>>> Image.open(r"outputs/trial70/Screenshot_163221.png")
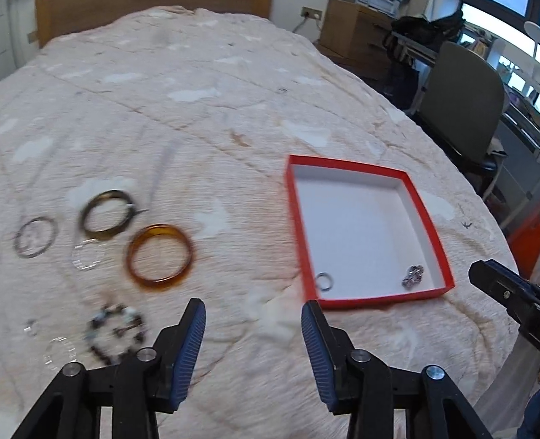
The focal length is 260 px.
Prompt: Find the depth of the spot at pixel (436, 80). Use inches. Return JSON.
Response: {"estimate_in": 34.9}

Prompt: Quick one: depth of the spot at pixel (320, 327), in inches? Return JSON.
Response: {"estimate_in": 3.5}

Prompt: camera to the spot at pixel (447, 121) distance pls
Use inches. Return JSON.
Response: {"estimate_in": 35.6}

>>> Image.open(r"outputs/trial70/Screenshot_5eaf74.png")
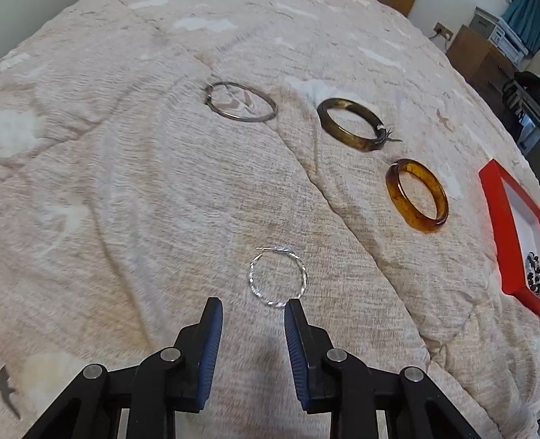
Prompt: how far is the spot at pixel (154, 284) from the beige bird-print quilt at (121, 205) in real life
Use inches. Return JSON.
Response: {"estimate_in": 2.3}

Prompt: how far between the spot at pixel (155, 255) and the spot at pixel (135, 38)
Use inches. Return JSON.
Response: {"estimate_in": 13.1}

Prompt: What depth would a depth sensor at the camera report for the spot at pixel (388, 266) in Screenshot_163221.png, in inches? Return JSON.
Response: {"estimate_in": 12.1}

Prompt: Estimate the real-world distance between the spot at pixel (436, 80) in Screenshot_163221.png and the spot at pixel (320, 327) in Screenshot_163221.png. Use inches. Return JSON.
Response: {"estimate_in": 50.8}

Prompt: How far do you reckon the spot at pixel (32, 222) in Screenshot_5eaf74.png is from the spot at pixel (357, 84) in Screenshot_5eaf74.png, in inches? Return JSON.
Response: {"estimate_in": 15.1}

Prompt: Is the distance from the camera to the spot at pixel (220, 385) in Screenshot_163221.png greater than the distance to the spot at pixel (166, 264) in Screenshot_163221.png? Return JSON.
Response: {"estimate": false}

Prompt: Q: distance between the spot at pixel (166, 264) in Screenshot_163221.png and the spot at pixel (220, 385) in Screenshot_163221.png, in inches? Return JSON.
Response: {"estimate_in": 5.3}

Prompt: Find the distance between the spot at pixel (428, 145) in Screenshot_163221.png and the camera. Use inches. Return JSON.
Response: {"estimate_in": 21.1}

